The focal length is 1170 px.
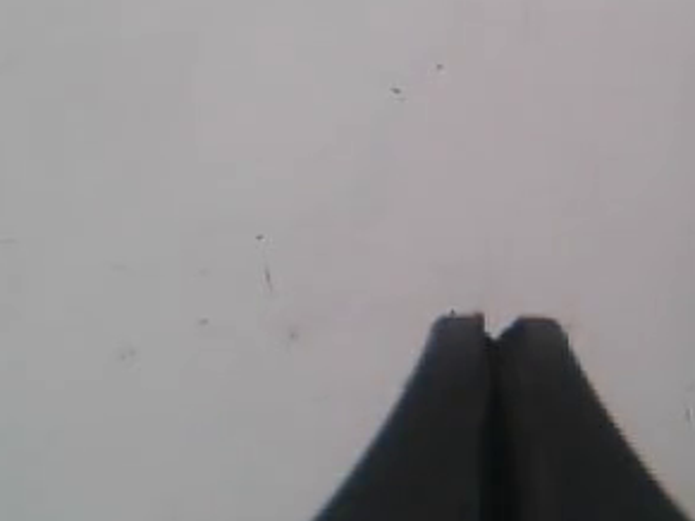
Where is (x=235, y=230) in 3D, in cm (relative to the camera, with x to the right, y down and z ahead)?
(-2.9, -0.8, 30.9)

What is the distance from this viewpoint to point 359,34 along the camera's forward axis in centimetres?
35.4

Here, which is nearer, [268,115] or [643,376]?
[643,376]

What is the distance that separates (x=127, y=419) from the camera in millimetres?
278

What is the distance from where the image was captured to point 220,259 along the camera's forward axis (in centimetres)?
30.4

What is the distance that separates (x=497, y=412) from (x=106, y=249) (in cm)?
22.3

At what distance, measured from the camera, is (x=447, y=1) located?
362 millimetres

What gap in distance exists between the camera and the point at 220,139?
12.97 inches

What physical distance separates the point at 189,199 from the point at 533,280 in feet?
0.305

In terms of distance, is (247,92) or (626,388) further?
(247,92)

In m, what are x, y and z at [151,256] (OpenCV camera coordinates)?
(-0.049, -0.002, 0.305)

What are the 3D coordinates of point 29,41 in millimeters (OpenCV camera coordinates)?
(-94, -66, 359)

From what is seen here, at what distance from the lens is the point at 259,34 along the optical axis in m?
0.356

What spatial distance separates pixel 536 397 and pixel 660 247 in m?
0.210

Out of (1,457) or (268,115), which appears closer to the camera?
(1,457)

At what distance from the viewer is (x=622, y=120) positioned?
1.068 feet

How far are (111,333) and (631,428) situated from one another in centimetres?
12.3

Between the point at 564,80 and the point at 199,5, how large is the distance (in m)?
0.117

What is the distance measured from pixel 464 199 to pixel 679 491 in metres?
0.094

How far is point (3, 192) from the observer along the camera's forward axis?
0.322m

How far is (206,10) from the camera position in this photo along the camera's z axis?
1.196 ft
